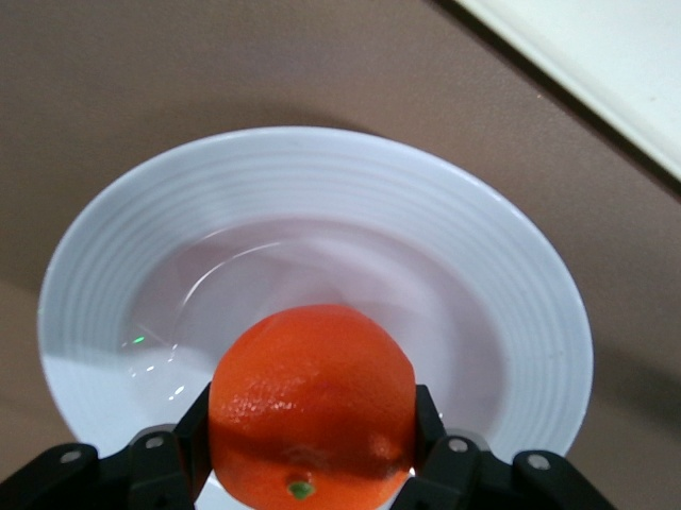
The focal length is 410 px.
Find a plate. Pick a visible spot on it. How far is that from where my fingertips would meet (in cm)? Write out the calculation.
Where the fingertips would meet: at (317, 415), depth ≈ 16.4 cm
Plate: at (320, 213), depth ≈ 15.3 cm
Ahead = object depth - fingertip depth = 15.3 - 16.4 = -1.1 cm
Right of the fingertips ≈ 0.2 cm
Down from the fingertips ≈ -8.0 cm
Distance = √(ahead² + right² + down²) = √((-1.1)² + 0.2² + (-8.0)²) = 8.1 cm
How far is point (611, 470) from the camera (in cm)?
21.3
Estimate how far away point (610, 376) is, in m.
0.188
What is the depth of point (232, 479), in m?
0.124
